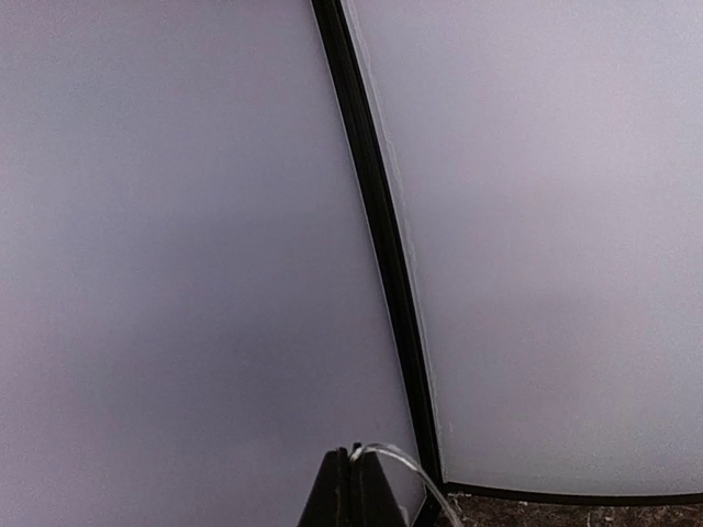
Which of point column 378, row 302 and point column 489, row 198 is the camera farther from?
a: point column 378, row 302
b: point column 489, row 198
a
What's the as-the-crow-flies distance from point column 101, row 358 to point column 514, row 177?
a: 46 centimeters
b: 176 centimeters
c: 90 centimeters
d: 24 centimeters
a
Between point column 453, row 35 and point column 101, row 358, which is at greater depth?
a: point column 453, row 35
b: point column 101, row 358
a
